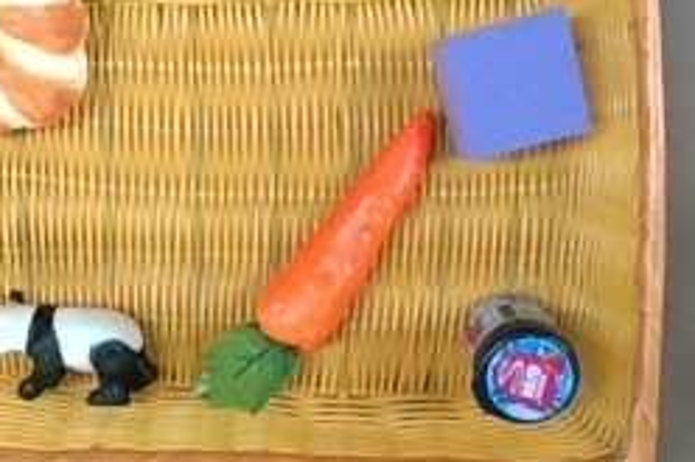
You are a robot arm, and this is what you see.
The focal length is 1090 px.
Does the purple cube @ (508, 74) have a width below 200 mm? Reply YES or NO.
YES

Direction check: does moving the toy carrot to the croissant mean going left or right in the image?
left

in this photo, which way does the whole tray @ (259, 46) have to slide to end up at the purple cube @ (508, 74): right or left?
right

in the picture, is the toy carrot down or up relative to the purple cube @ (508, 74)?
down

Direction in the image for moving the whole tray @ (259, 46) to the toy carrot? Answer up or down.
down

